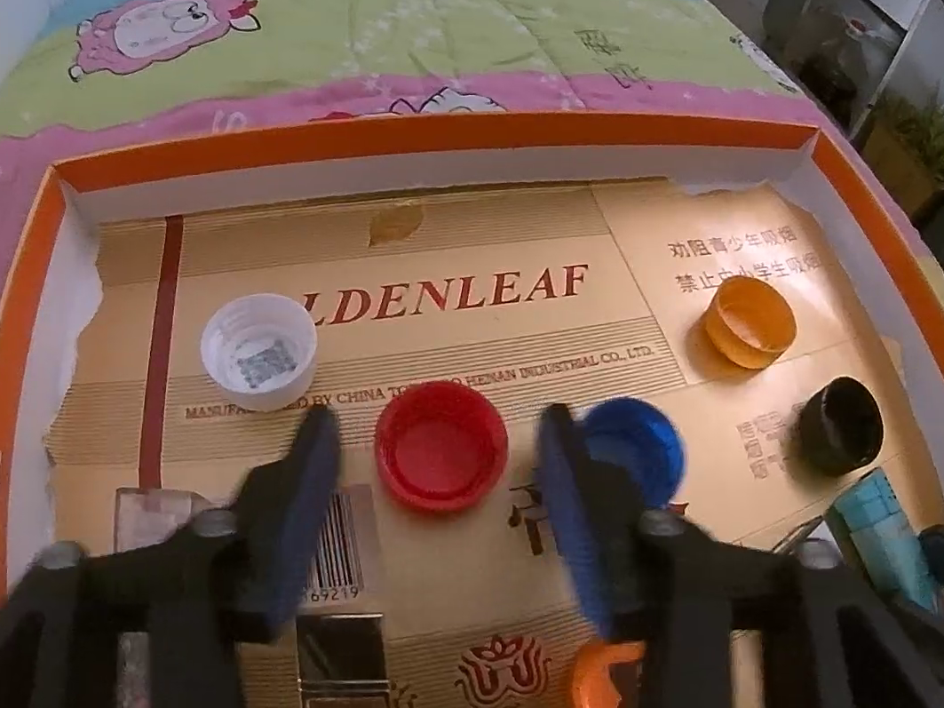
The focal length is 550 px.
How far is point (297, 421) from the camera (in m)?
0.131
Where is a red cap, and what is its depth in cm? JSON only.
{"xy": [440, 443], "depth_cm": 12.3}
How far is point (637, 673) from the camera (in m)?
0.089
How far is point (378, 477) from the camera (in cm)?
12.4
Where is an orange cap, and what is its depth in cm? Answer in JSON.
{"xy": [749, 321], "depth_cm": 15.4}
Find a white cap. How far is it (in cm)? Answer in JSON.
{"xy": [260, 353], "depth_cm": 13.2}
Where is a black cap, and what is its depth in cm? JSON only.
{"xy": [842, 425], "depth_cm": 13.2}
